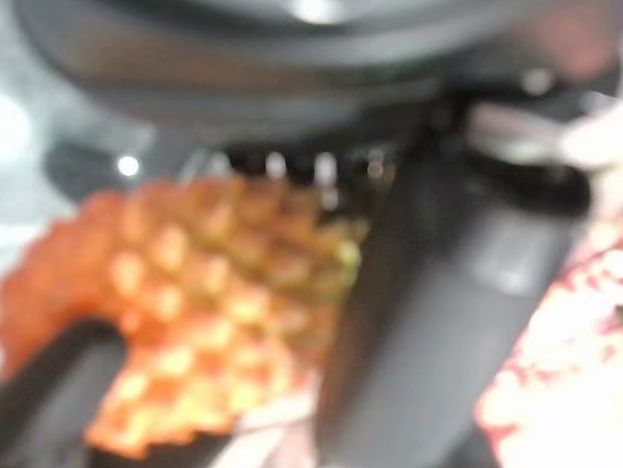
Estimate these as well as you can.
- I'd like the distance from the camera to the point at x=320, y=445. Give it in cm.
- Approximately 7.9 centimeters.
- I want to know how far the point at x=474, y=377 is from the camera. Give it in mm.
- Around 58 millimeters.
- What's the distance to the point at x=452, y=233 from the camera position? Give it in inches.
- About 1.9 inches from the camera.
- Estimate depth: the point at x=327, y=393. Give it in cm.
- Around 7.8 centimeters.
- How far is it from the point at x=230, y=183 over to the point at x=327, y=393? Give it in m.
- approx 0.076 meters
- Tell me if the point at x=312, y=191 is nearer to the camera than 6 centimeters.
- No
